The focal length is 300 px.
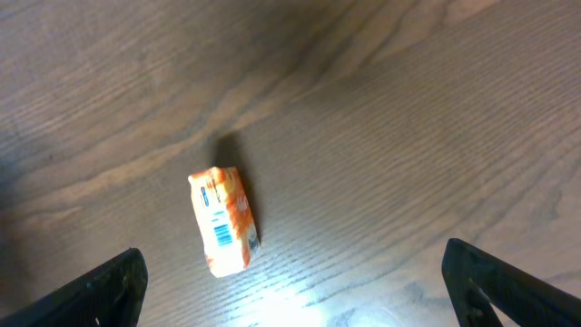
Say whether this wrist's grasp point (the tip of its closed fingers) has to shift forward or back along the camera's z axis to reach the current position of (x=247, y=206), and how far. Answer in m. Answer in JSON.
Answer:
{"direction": "forward", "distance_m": 0.148}

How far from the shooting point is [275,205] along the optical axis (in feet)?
0.838

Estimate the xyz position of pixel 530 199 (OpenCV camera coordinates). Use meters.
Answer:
(0.198, 0.030, 0.238)

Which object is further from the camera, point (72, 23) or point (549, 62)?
point (72, 23)

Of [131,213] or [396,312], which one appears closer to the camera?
[396,312]

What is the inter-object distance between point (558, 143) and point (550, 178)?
0.029 metres

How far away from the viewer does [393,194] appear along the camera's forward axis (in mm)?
247

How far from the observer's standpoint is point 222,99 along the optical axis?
10.29 inches

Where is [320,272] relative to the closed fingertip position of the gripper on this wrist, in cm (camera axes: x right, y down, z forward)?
(2.8, 5.9, 15.6)

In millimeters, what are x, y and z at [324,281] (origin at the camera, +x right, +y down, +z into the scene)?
(31, 101, 250)

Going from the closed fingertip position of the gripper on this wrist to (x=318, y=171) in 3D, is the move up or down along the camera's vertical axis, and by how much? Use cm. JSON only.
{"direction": "up", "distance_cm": 2.7}

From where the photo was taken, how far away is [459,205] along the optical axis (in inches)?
9.55

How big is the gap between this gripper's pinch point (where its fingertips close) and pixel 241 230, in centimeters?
12.5

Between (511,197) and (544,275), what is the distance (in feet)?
0.220

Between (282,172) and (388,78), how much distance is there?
0.396ft

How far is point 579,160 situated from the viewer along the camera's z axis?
23.5 centimetres

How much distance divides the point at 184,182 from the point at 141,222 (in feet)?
0.179

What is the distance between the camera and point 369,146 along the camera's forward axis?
0.820 ft

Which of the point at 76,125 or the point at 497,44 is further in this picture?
the point at 76,125

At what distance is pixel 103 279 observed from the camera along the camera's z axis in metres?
0.075

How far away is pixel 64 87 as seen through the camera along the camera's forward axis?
10.80 inches

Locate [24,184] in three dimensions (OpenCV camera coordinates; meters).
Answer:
(-0.249, 0.021, 0.275)

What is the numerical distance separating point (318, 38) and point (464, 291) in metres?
0.226

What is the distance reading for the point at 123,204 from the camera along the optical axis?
267 mm

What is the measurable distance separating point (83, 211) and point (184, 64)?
6.47 inches
